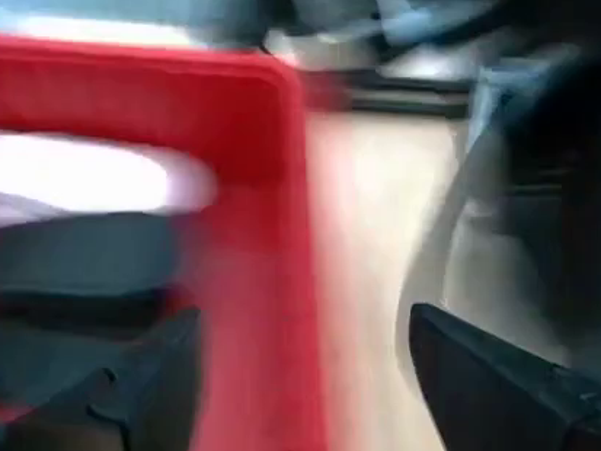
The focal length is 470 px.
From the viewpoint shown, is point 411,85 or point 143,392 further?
point 411,85

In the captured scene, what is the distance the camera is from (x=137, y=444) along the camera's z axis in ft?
0.20

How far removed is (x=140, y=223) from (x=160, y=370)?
0.26 m

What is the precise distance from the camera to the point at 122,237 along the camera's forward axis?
302 millimetres

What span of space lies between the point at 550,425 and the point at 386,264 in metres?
0.31

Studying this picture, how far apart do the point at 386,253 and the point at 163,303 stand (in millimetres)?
175

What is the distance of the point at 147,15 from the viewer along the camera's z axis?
455 millimetres

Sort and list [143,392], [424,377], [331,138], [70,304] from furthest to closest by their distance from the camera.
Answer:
[331,138] > [70,304] > [424,377] > [143,392]

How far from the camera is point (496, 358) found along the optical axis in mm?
78

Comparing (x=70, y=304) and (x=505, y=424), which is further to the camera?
(x=70, y=304)

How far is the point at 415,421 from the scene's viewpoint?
1.025ft

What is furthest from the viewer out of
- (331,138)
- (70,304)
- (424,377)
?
(331,138)

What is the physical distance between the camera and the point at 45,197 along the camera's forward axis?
30.9 cm

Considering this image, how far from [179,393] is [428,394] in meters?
0.05

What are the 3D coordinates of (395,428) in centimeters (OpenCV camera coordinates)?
(6.1, 13.3, 30.8)

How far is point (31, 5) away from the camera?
44.1 centimetres

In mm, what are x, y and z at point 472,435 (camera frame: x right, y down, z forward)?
(29, 36, 82)

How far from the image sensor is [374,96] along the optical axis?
441mm

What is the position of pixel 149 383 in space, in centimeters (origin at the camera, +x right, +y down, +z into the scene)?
(-2.2, 2.3, 6.6)

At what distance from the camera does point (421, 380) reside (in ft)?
0.33

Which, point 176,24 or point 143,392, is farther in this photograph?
point 176,24

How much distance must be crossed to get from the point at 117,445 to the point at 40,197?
0.30 metres

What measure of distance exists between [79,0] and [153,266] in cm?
31.9
